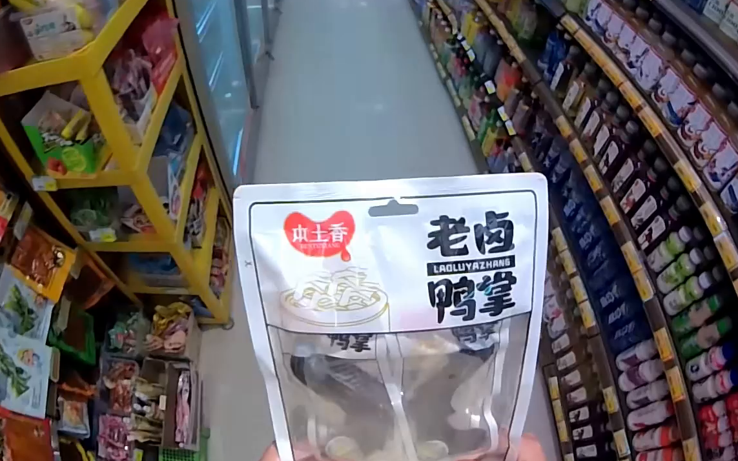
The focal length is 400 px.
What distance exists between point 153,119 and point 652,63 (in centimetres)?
126.7

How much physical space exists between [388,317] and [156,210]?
860mm

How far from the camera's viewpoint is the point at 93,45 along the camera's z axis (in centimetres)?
49.5

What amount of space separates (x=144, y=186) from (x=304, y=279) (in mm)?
726

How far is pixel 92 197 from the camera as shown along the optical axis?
0.85m

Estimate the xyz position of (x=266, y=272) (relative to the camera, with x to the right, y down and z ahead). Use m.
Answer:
(-0.062, 0.026, 0.236)

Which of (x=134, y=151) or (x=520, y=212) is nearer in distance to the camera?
(x=520, y=212)

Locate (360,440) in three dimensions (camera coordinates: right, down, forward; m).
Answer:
(-0.007, 0.155, 0.262)

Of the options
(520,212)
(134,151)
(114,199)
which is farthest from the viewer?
(114,199)

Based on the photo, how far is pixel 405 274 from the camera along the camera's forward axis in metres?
0.23

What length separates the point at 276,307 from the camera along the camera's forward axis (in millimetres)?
240

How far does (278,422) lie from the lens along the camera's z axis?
269mm

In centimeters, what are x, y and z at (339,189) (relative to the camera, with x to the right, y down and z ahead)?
(-1.7, -2.4, 22.9)

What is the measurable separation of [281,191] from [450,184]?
9.9cm

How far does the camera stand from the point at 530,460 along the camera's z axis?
0.26 metres

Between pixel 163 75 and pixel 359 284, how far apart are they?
0.92 m

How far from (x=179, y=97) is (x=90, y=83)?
611 millimetres

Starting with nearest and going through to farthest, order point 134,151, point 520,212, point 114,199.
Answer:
point 520,212
point 134,151
point 114,199

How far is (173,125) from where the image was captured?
3.539 feet

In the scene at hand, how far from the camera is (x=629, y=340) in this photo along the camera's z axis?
3.144ft

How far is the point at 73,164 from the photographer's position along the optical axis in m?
0.65

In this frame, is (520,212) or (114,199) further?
(114,199)

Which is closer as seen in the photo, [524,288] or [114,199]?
[524,288]
